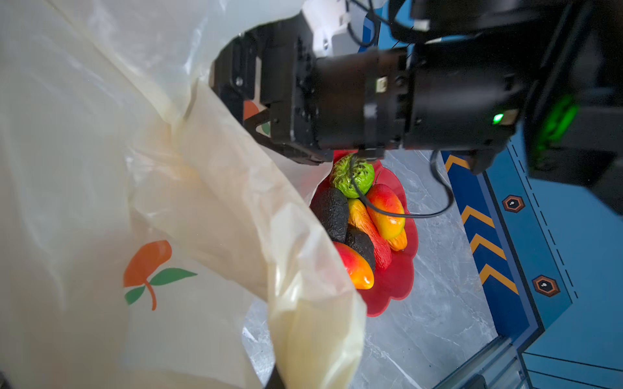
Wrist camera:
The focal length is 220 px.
Figure out whether point column 435, row 275 or point column 202, row 51 is nearer the camera. Reply in plain English.
Out of point column 202, row 51 and point column 435, row 275, closest to the camera is point column 202, row 51.

Not the pixel distance, the real one: how far is point column 551, row 76 from point column 529, row 226? No need to be exact. Reply in plain English.
distance from point column 551, row 76 to point column 529, row 226 is roughly 0.70 m

Please compare point column 529, row 226 and point column 551, row 76 and say which is nearer to the camera. Reply in plain English.
Depth-wise, of point column 529, row 226 and point column 551, row 76, the nearer is point column 551, row 76.

Distance of point column 516, row 178 from the lens? No need to be exact. Reply in plain English.
Point column 516, row 178 lies at roughly 0.60 m from the camera.

What's the depth of point column 499, row 314 in this frame? No need to be exact. Reply in plain English.
The scene depth at point column 499, row 314 is 0.61 m.

Based on this photo, what's the distance between point column 435, row 275 and point column 516, row 178? No need to be exact. Reply in plain English.
distance from point column 435, row 275 to point column 516, row 178 is roughly 0.37 m

Is point column 495, row 215 out past 0.39 m from the camera?
yes

